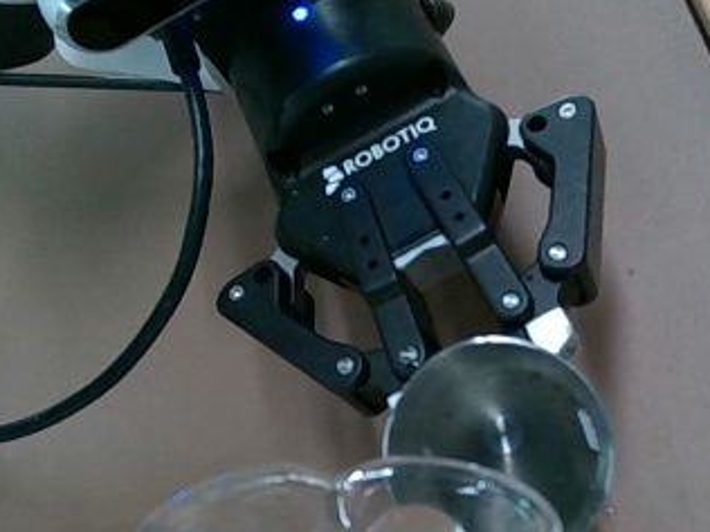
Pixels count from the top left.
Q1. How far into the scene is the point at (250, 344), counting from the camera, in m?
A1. 0.391 meters

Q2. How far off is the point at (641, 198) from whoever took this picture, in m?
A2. 0.332 meters

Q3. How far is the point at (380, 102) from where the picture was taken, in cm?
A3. 26.2 centimeters

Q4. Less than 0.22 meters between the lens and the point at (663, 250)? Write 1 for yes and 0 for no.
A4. 0

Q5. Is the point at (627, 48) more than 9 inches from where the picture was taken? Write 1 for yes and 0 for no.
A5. 1

